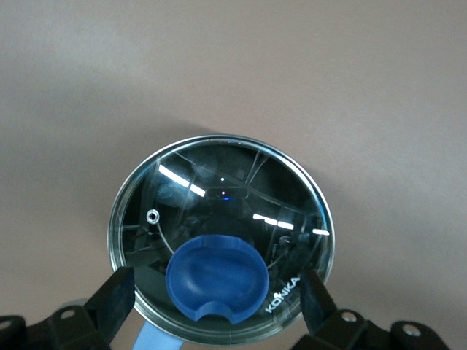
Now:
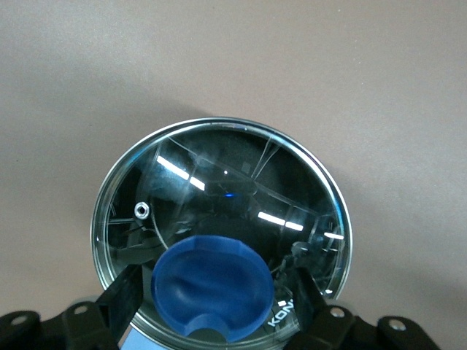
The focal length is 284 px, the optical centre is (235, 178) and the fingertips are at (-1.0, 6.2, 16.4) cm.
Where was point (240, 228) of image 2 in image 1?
[238, 228]
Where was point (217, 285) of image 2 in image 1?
[221, 276]
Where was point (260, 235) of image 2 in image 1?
[256, 234]
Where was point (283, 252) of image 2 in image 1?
[275, 247]
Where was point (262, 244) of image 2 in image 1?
[257, 241]
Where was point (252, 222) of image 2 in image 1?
[247, 223]
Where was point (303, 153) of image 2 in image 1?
[288, 162]
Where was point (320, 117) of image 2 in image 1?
[305, 127]
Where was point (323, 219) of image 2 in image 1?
[309, 217]
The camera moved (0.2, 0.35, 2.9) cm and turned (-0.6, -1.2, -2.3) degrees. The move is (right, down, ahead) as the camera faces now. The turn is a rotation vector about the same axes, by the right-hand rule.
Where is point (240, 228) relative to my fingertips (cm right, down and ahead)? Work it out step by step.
In image 1: (238, 228)
Lens distortion: small
Without the rotation = (238, 228) rotated by (0.6, 1.2, 2.3) degrees = (242, 225)
Shift in y = 225 - 228 = -3 px, too small to triangulate
Depth ≈ 24.8 cm
Right of the camera = (x - centre x) × depth / focal length = (240 - 235) × 24.8 / 284 = 0.4 cm
Down from the camera = (y - centre y) × depth / focal length = (228 - 178) × 24.8 / 284 = 4.4 cm
From the fingertips = (right, down, depth) - fingertips = (0.4, 4.4, 24.8) - (-1.0, 6.2, 16.4) = (1.4, -1.8, 8.4) cm
Would the fingertips close on that exact spot? no
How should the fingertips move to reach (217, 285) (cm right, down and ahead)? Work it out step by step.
In image 1: (221, 276)
Lens distortion: small
Without the rotation = (221, 276) rotated by (0.6, 1.2, 2.3) degrees = (223, 272)
Shift in y = 272 - 285 = -13 px
Pixels from centre = 272 - 178 = 94 px
Depth = (focal length × move down - pixels from centre × move ahead) / shift = (284 × 0.35 - 94 × 2.9) / (-13) = (99.4 - 272.6) / (-13) = -173.2 / (-13) = 13.3 cm
Right of the camera = (x - centre x) × depth / focal length = (217 - 235) × 13.3 / 284 = -0.8 cm
Down from the camera = (y - centre y) × depth / focal length = (285 - 178) × 13.3 / 284 = 5.0 cm
From the fingertips = (right, down, depth) - fingertips = (-0.8, 5.0, 13.3) - (-1.0, 6.2, 16.4) = (0.2, -1.2, -3.1) cm
Would the fingertips close on that exact spot? maybe
